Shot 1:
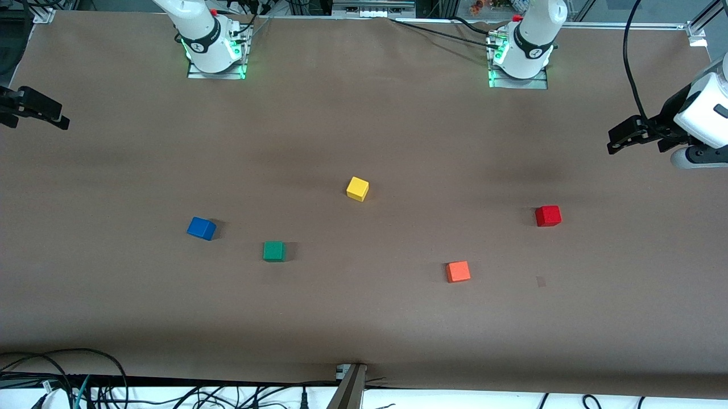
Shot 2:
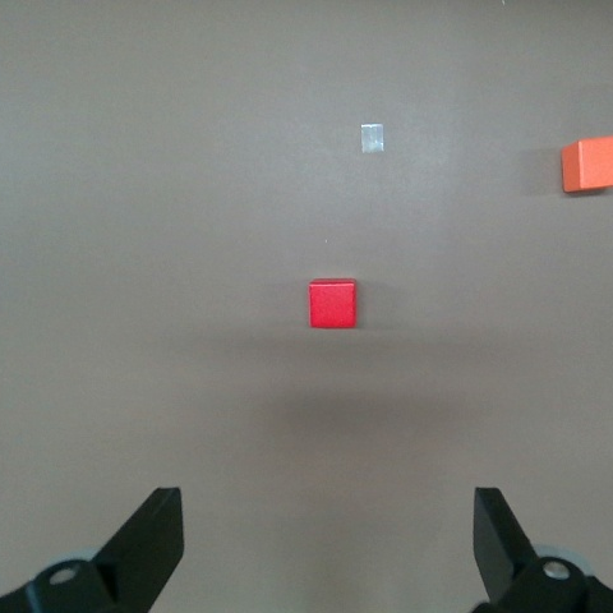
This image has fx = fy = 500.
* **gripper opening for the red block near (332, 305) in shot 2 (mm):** 51
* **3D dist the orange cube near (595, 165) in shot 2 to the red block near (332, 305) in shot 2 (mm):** 311
